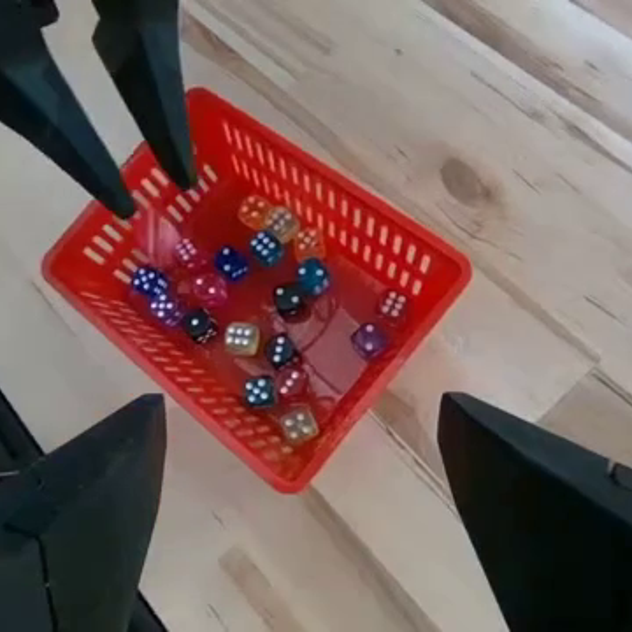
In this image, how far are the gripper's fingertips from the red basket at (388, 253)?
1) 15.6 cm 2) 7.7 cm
1)
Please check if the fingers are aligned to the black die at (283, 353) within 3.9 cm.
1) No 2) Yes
1)
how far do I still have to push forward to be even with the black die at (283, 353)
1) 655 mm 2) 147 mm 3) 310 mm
2)
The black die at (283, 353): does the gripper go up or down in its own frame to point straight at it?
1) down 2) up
1)
